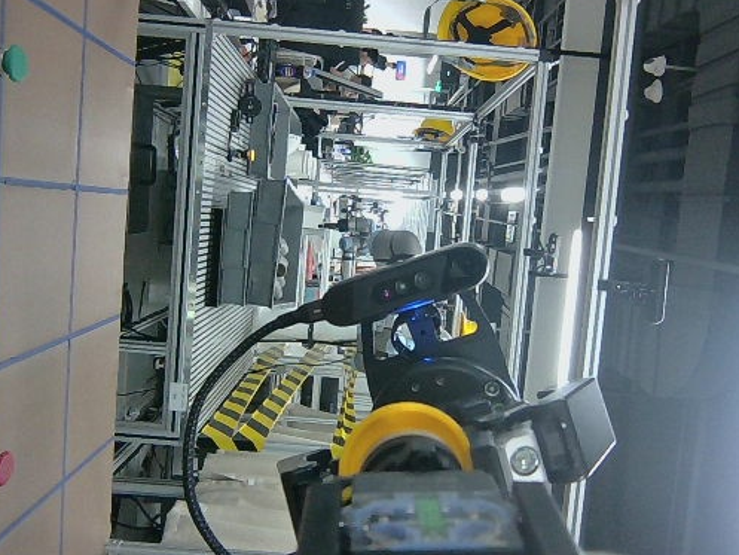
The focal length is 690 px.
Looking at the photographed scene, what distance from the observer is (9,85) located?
0.862 m

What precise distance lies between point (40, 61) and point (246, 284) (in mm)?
1268

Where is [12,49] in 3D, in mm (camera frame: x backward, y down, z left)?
(-740, -245, 384)

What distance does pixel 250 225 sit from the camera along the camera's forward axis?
85.40 inches

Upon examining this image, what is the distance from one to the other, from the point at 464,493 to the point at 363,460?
0.150ft

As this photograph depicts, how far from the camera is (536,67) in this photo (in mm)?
2091

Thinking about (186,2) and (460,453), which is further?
(186,2)

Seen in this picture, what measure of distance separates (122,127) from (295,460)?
44.54 inches

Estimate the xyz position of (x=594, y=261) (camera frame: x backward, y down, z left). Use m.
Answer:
(-1.336, -0.032, -0.435)

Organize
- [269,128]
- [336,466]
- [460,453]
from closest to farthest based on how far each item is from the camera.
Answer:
1. [460,453]
2. [336,466]
3. [269,128]

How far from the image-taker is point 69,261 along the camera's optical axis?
1086mm

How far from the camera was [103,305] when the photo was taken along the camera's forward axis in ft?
4.074

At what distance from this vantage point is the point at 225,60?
2.053m

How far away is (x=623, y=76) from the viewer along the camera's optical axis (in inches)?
49.91

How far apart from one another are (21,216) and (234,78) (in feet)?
4.632

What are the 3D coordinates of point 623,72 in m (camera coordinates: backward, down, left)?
(-1.267, -0.378, -0.468)

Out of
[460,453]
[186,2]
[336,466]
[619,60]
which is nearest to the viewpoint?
[460,453]

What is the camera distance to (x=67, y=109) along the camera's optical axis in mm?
1032

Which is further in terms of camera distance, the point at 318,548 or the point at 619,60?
the point at 619,60

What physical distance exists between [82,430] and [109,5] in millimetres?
725

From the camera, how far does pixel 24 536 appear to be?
3.313 feet

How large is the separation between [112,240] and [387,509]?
4.030ft

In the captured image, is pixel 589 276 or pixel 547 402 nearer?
pixel 547 402
